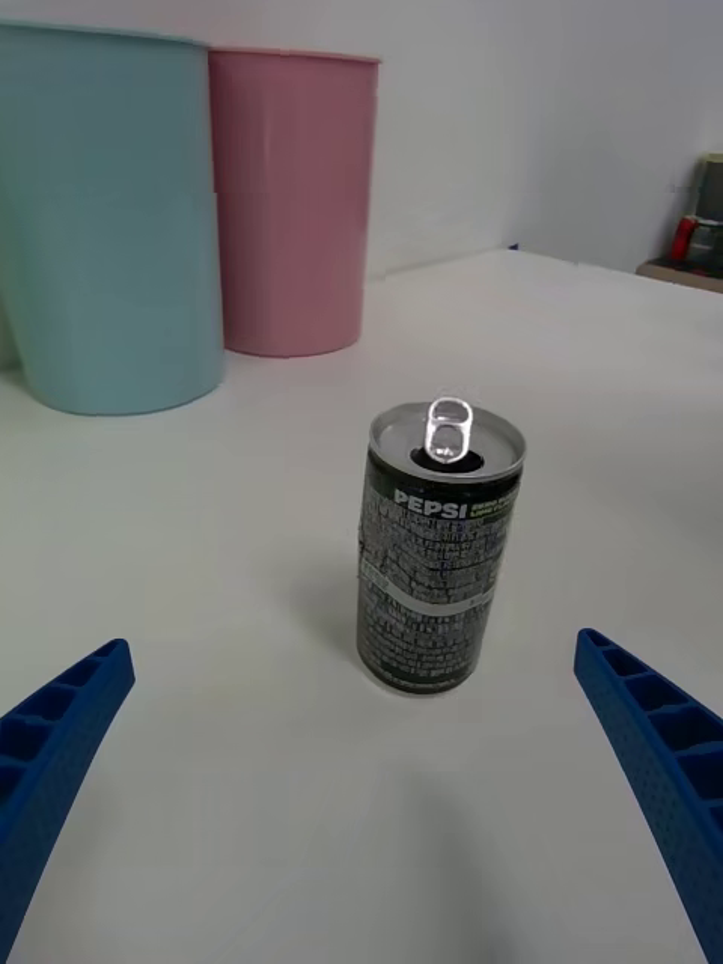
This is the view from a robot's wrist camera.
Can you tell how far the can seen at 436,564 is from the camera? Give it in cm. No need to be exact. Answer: around 19 centimeters
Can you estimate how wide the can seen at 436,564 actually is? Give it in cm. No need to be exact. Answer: around 5 centimeters
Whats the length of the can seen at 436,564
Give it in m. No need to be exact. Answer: around 0.12 meters
